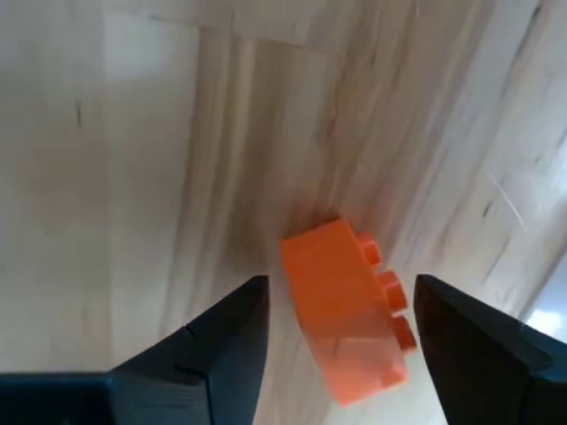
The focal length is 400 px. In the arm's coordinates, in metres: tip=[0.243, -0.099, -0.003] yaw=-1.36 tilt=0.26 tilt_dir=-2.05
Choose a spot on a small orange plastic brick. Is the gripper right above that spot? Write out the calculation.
Small orange plastic brick: pixel (345, 320)
Going straight down, the gripper lands at: (347, 291)
Error right in the image ≈ -0.006 m
Error up in the image ≈ 0.006 m (measured parallel to the ground, though from here the point appears below the landing spot)
Image right, in the arm's axes = (cos(yaw), sin(yaw)) = (cos(-1.36), sin(-1.36)) = (0.209, -0.978)
Image up, in the arm's axes = (-sin(yaw), cos(yaw)) = (0.978, 0.209)
Move = error right × image right + error up × image up = -0.006 × (0.209, -0.978) + 0.006 × (0.978, 0.209) = (0.005, 0.007) m
New position = tip + move = (0.243, -0.099) + (0.005, 0.007) = (0.248, -0.092) m
Distance to move = √(0.005² + 0.007²) = 0.009 m
Lined up (within 0.02 m)? 0.009 < 0.02, so yes
